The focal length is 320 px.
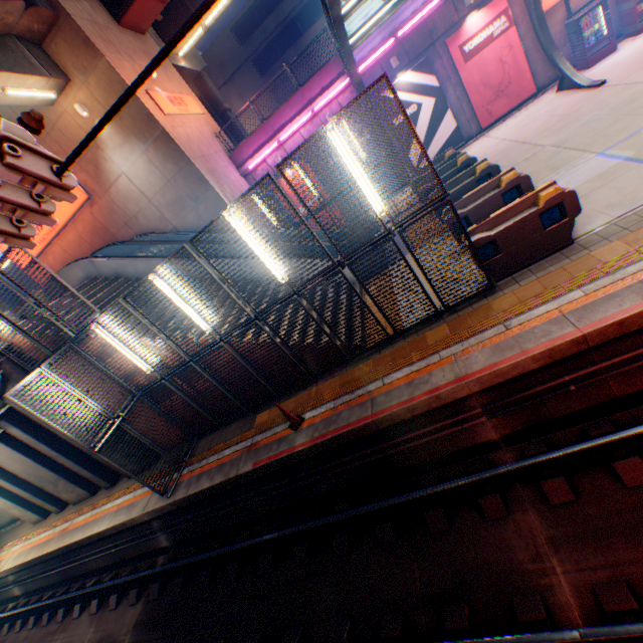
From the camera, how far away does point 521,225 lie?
22.1 ft

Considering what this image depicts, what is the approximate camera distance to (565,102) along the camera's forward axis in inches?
508

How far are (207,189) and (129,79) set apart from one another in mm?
4919

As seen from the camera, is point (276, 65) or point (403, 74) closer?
point (403, 74)

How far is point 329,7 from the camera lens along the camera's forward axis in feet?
23.0

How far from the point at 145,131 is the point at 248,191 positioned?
1105cm

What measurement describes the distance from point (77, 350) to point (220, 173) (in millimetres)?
10950

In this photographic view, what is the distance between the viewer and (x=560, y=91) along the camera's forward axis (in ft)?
46.5

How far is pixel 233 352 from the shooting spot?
30.2 feet

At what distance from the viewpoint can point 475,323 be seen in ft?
22.7

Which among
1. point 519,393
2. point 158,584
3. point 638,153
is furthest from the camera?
point 158,584

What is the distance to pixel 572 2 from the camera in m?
13.8

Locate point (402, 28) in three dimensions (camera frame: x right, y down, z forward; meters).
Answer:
(3.49, -12.65, 13.88)

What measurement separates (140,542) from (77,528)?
3.40 m

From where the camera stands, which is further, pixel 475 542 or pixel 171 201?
pixel 171 201

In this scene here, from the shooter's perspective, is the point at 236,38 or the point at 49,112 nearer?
the point at 49,112

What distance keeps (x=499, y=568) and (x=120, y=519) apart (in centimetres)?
1097

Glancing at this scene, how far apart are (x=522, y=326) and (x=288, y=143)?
1593 cm

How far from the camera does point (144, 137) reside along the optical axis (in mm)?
13992

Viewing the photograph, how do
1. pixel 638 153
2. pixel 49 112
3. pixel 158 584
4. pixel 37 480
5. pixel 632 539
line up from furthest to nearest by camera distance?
pixel 49 112, pixel 37 480, pixel 158 584, pixel 638 153, pixel 632 539

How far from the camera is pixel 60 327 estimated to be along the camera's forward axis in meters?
9.74

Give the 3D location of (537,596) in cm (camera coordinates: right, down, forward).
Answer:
(284, 362, 424)

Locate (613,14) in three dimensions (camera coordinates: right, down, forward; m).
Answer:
(12.56, -13.21, 13.84)
